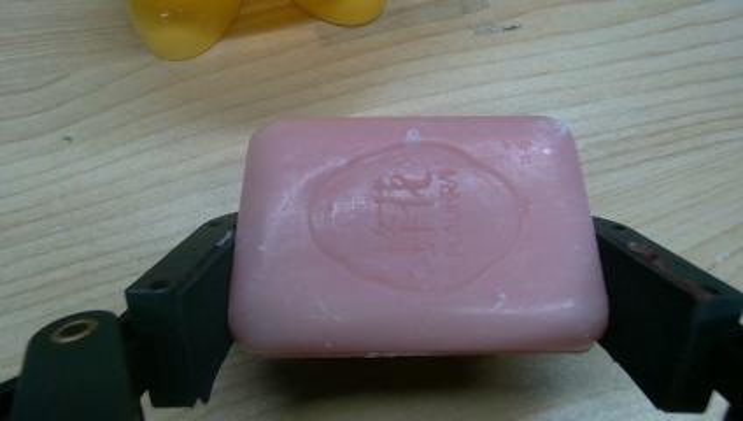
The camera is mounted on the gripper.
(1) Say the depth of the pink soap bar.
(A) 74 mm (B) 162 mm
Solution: A
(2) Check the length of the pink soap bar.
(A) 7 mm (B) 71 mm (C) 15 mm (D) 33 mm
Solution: B
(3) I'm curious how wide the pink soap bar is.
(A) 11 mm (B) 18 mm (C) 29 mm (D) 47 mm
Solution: D
